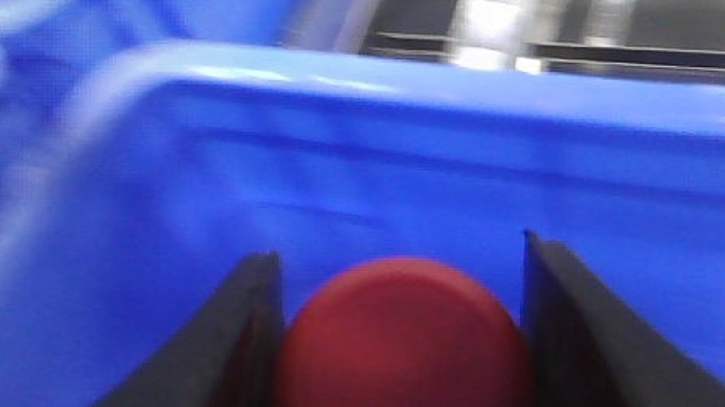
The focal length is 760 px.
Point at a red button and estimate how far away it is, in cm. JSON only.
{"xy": [404, 370], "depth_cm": 9.7}
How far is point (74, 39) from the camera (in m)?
0.287
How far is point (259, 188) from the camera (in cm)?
26.0
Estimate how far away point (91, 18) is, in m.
0.293
